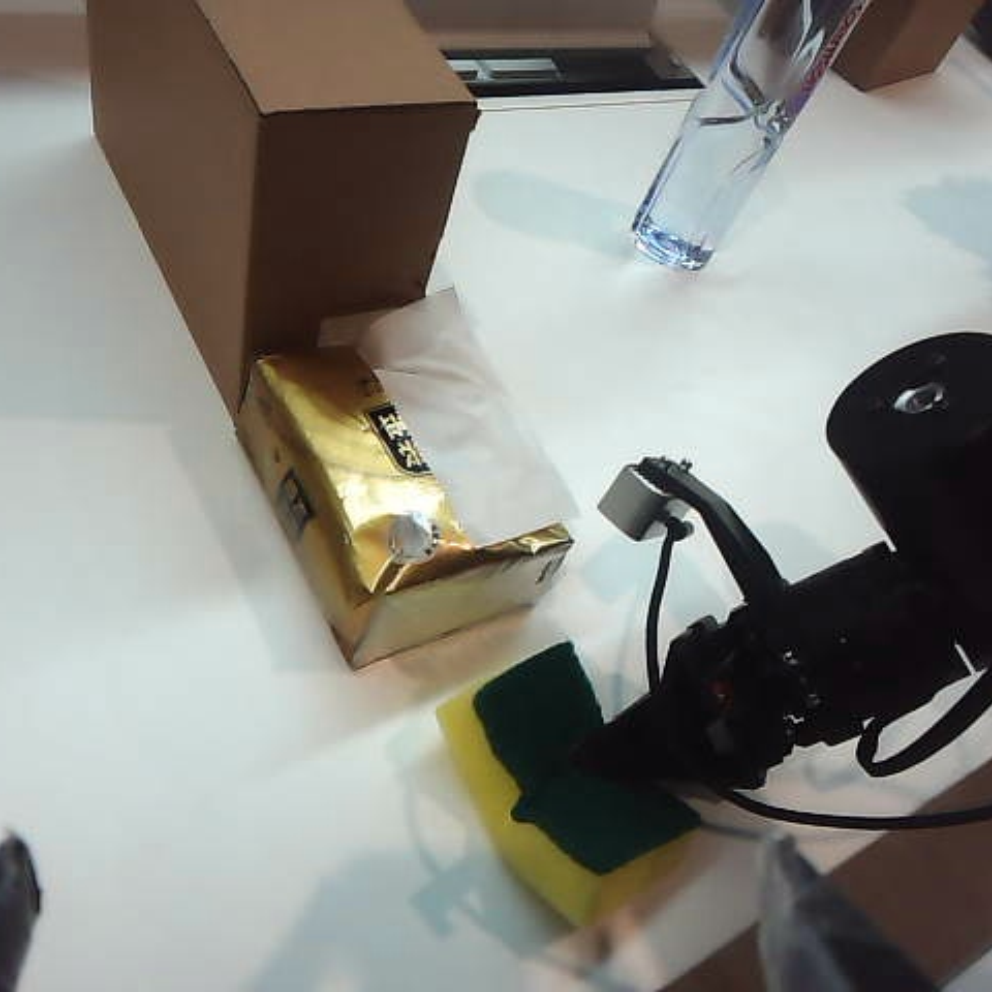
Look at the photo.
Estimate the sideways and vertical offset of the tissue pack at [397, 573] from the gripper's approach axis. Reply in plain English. Aligning the claw with the tissue pack at [397, 573] in the gripper frame takes 28 millimeters to the left and 126 millimeters down.
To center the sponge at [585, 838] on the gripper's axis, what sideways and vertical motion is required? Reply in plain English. To center the sponge at [585, 838] on the tool axis, the gripper moves 46 millimeters to the right and 214 millimeters down.
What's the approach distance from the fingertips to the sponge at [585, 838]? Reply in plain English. To be level with the sponge at [585, 838], the gripper must still advance 192 millimeters.
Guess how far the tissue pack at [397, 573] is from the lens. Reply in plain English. From where the picture was taken, the tissue pack at [397, 573] is about 371 millimeters away.
